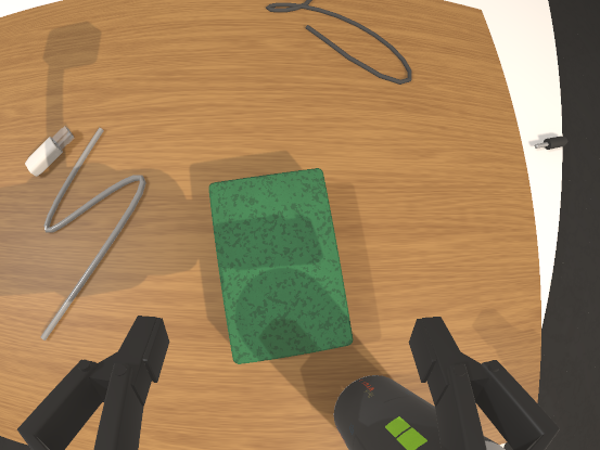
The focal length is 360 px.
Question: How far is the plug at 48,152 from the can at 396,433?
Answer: 0.292 m

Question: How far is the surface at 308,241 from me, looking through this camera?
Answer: 0.212 m

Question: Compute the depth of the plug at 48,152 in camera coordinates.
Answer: 0.224 m

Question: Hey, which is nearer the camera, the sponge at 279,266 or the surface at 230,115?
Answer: the sponge at 279,266

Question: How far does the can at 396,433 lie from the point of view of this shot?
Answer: 0.135 m

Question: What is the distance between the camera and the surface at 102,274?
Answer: 0.226 m

